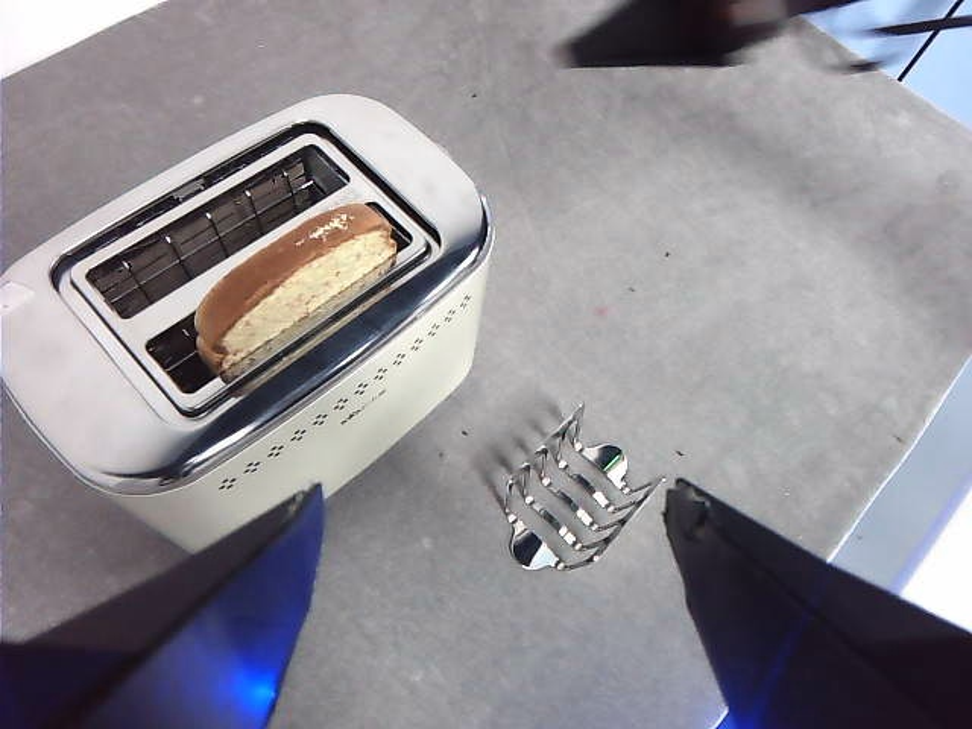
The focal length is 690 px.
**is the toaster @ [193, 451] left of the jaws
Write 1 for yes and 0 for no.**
1

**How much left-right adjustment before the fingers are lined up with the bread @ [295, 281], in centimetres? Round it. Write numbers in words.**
nine centimetres to the left

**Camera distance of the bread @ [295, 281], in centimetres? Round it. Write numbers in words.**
thirty-one centimetres

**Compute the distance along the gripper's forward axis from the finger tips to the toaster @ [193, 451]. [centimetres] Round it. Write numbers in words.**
seventeen centimetres

